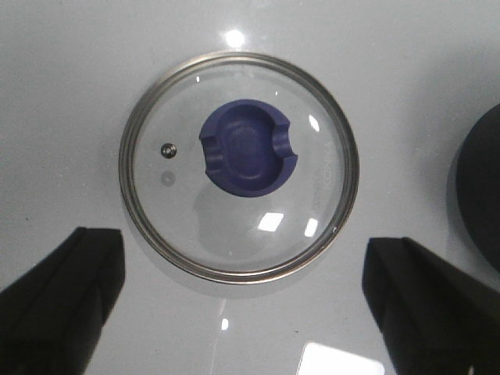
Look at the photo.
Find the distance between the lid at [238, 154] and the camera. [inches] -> Somewhere near 9.2 inches.
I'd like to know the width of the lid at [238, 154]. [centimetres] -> Best guess: 17.2 centimetres.
